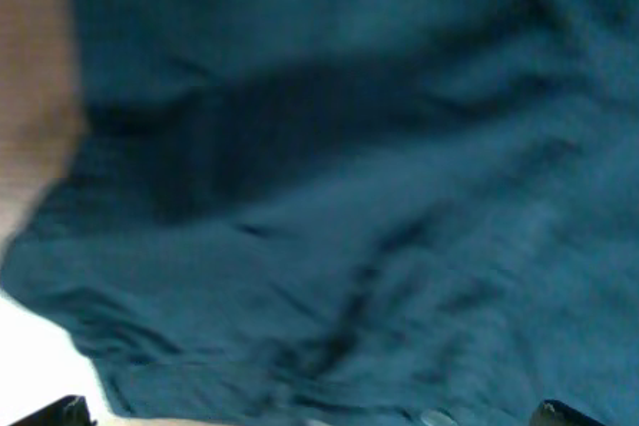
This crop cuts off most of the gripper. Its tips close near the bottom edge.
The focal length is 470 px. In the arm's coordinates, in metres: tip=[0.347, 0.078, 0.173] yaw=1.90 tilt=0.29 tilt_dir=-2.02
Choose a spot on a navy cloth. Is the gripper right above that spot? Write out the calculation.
Navy cloth: at (407, 210)
Spot straight below the gripper: (376, 243)
Error right in the image ≈ 0.017 m
Error up in the image ≈ 0.019 m
Image right, in the arm's axes = (cos(yaw), sin(yaw)) = (cos(1.90), sin(1.90)) = (-0.323, 0.946)
Image up, in the arm's axes = (-sin(yaw), cos(yaw)) = (-0.946, -0.323)
Move = error right * image right + error up * image up = 0.017 * (-0.323, 0.946) + 0.019 * (-0.946, -0.323) = (-0.023, 0.010) m
Target = tip + move = (0.347, 0.078) + (-0.023, 0.010) = (0.324, 0.088) m
Distance to move = sqrt((-0.023)^2 + 0.010^2) = 0.025 m
Lined up (within 0.02 m)? 0.025 >= 0.02, so no
